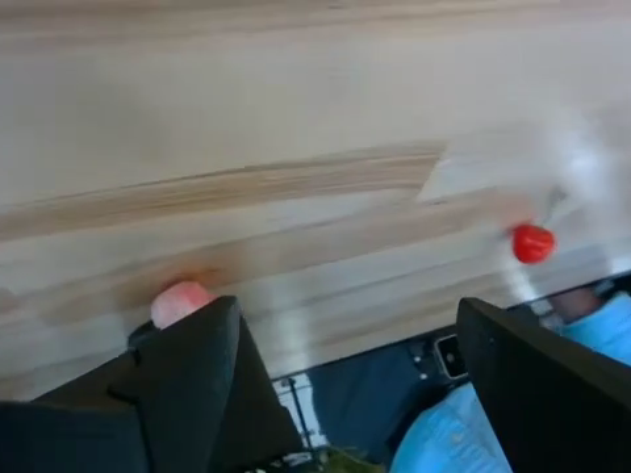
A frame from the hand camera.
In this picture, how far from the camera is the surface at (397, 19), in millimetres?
137 millimetres.
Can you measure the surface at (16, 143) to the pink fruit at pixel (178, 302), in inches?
4.0 inches.
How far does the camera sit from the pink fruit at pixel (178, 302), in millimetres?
204 millimetres.
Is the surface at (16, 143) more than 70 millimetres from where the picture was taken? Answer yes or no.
Yes.
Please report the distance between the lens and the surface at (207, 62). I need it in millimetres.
126 millimetres.
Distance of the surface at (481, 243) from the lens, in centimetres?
32.6 centimetres.
